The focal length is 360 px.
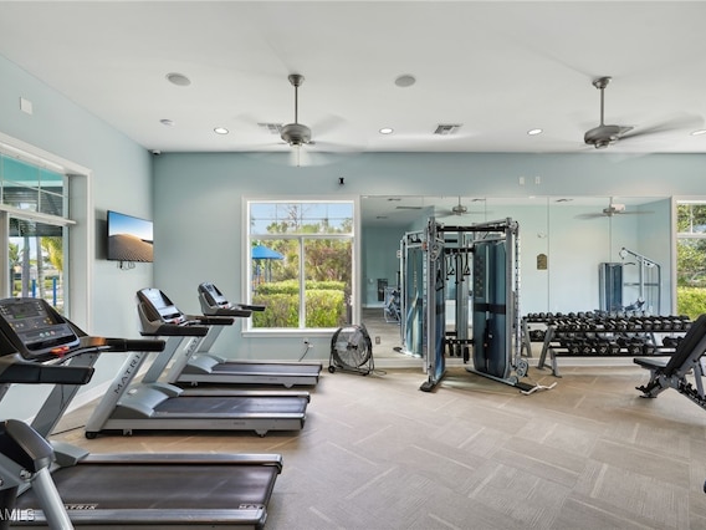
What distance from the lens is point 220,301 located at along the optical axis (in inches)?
177

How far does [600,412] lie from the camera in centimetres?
375

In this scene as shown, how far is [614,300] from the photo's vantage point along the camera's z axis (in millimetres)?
5694

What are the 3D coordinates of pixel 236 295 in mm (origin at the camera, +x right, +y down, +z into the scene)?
(-1785, 467, 5429)

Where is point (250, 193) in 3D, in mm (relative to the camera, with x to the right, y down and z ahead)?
(-1582, -1098, 5452)

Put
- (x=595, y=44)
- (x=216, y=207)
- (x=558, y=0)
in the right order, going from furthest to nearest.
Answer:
1. (x=216, y=207)
2. (x=595, y=44)
3. (x=558, y=0)

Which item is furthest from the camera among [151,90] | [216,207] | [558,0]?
[216,207]

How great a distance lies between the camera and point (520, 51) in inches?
118

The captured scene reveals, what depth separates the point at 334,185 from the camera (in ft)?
18.0

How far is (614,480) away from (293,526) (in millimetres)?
2234

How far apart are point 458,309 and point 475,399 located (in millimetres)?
1555

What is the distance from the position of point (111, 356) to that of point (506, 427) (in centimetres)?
457

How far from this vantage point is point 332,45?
113 inches

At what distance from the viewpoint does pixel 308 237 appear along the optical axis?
5.58m

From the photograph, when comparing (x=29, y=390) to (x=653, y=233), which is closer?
(x=29, y=390)

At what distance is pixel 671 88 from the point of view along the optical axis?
362 cm

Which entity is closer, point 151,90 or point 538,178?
point 151,90

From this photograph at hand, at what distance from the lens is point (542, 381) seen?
15.7 ft

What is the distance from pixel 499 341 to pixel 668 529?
8.91ft

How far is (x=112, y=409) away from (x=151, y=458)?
99 centimetres

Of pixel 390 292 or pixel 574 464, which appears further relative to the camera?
pixel 390 292

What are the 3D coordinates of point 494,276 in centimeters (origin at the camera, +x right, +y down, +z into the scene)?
(188, 16, 481)

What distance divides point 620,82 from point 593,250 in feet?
9.75
